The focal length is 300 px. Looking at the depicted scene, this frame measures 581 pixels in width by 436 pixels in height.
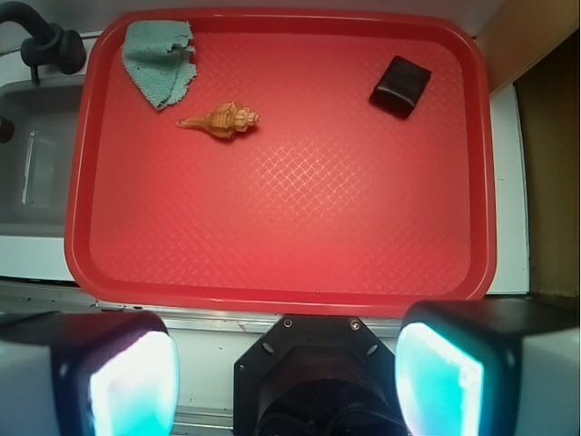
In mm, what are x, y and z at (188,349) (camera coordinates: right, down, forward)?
(-90, 129, 301)

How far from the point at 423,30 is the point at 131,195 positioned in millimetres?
361

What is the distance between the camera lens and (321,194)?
0.302 m

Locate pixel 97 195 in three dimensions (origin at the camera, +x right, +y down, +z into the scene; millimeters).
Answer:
(-186, -28, 305)

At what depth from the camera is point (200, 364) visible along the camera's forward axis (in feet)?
0.984

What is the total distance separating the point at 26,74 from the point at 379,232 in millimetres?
452

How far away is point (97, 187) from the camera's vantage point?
0.306m

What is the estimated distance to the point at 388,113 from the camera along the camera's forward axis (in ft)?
1.015

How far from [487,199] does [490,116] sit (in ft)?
0.339

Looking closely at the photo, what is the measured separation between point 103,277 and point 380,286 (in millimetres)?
279

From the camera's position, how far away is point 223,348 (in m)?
0.301

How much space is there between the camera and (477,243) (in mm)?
294

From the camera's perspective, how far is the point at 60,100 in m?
0.332

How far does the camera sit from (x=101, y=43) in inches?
11.95

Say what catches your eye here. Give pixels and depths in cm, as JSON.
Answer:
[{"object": "cloth", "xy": [160, 60], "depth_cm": 30.2}]
